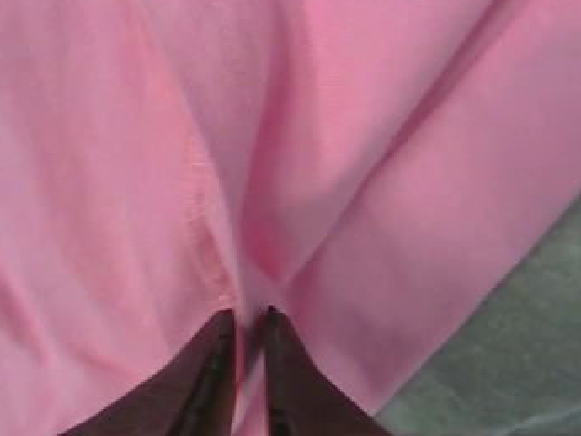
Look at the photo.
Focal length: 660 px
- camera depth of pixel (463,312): 0.168 m
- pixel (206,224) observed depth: 0.172 m
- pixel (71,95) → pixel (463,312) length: 0.115 m
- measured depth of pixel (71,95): 0.170 m
